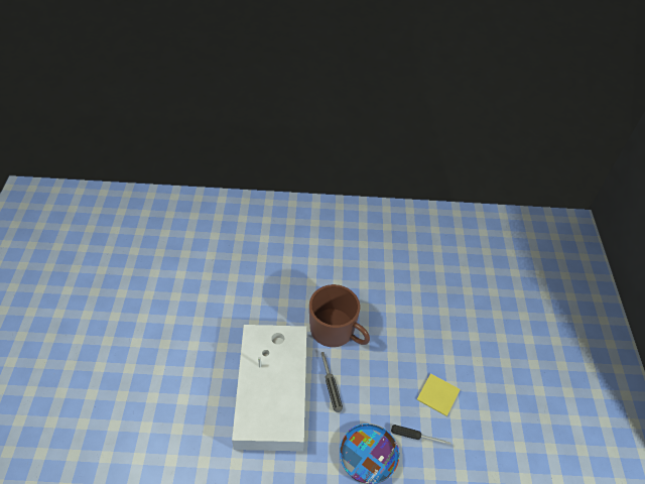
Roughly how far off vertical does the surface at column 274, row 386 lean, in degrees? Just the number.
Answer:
90
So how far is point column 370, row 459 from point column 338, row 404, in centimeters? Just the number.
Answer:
10.5
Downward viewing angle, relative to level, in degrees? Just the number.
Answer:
51
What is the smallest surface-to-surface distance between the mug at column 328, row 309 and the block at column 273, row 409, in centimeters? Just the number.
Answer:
0.9
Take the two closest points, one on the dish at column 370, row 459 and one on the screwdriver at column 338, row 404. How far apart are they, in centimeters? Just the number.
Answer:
3.8
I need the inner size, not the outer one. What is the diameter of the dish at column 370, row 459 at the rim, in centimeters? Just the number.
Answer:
9.7
